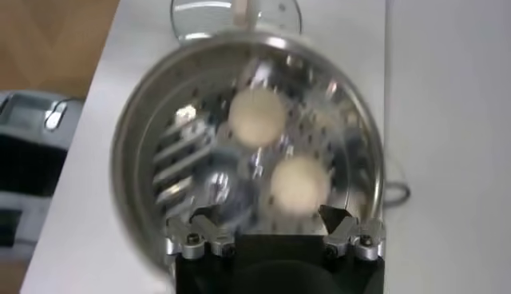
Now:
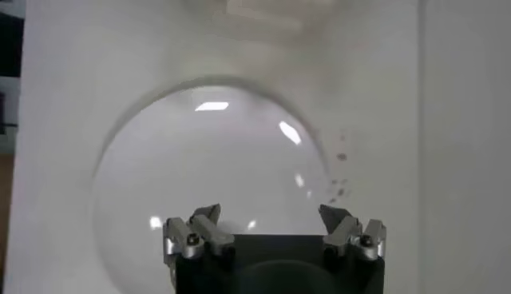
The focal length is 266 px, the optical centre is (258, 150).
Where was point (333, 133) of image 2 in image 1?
out of view
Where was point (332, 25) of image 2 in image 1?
hidden
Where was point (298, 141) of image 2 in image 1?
out of view
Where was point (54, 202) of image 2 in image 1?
out of view
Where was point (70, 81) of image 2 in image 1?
out of view
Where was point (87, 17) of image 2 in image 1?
[85, 239]
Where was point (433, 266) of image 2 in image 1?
out of view
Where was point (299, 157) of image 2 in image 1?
out of view
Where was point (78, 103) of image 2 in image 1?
out of view
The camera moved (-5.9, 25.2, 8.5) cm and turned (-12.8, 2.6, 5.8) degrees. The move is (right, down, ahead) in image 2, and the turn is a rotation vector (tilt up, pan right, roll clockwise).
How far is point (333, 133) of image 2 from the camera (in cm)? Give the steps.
Match in image 1: out of view, so can't triangulate
Depth ≈ 42.0 cm
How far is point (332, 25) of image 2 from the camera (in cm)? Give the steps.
Match in image 1: hidden, so can't triangulate
Depth ≈ 42.9 cm
